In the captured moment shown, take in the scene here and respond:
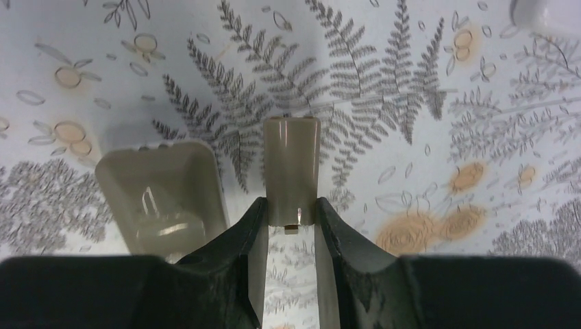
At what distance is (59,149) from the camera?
12.9cm

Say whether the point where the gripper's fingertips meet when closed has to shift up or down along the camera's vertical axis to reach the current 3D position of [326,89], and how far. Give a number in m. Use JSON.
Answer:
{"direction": "up", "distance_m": 0.055}

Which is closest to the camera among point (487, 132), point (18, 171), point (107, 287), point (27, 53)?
point (107, 287)

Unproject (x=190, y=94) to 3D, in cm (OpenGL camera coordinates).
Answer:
(-4.5, 3.2, -12.8)

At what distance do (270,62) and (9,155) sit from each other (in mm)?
120

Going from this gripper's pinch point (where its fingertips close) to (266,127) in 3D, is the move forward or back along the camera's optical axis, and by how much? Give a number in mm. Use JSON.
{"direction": "back", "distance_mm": 27}

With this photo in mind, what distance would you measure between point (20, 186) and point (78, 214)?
0.085 ft

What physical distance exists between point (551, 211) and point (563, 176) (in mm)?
31

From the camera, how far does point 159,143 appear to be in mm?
136

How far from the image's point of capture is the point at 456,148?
0.169 metres

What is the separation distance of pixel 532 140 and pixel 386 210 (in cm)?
9.7

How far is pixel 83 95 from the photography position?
120 millimetres

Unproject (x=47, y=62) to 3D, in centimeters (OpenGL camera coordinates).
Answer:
(-9.4, 4.1, -11.2)

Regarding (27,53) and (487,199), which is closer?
(27,53)

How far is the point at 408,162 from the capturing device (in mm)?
168

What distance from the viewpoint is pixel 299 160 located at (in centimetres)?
12.8

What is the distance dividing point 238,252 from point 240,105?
0.247ft

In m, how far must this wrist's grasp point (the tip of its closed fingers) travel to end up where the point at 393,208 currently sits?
0.072

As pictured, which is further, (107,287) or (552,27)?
(552,27)

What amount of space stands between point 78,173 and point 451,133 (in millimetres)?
190

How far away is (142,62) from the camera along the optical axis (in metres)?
0.118

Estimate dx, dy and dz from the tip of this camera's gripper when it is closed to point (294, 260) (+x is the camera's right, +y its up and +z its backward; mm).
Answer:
(1, -41, -41)

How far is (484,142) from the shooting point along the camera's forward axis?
17.1cm

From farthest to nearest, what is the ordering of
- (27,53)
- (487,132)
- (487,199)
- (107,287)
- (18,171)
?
(487,199) → (487,132) → (18,171) → (27,53) → (107,287)

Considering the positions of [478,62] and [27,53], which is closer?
[27,53]

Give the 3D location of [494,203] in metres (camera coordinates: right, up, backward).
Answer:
(0.136, -0.024, -0.198)

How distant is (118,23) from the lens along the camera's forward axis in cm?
11.1
